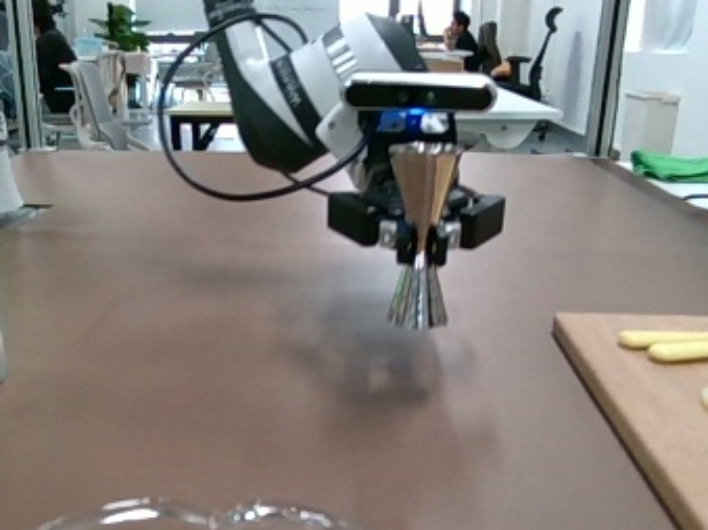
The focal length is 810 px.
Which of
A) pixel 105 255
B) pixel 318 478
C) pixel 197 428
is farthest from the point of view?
pixel 105 255

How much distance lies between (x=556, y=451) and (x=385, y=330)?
0.732 ft

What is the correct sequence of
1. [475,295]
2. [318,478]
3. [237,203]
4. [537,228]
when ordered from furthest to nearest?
[237,203] > [537,228] > [475,295] > [318,478]

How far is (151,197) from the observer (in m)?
1.218

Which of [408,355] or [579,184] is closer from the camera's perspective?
[408,355]

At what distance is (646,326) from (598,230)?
41.0cm

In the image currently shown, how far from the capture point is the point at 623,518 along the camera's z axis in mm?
418

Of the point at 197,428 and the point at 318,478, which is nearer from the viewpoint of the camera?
the point at 318,478

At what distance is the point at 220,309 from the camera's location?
2.348 feet

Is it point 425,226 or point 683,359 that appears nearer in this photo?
point 425,226

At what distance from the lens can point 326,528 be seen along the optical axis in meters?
0.278

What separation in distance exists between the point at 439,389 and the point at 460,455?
0.318ft

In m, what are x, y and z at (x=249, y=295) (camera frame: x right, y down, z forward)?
(-0.099, 0.029, 0.759)

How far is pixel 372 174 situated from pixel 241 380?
0.560 feet

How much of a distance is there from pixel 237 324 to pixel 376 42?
253 millimetres

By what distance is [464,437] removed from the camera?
49.9cm

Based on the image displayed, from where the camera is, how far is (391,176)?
54.7 centimetres

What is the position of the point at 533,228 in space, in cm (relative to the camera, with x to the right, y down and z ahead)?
(22.5, -4.4, 105.7)

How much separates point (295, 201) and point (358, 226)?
64.8 centimetres

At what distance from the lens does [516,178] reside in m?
1.429

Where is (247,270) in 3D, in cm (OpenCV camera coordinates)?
(-11.2, 0.6, 84.6)

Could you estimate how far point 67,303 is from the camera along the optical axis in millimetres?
723

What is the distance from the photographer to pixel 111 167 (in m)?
1.475
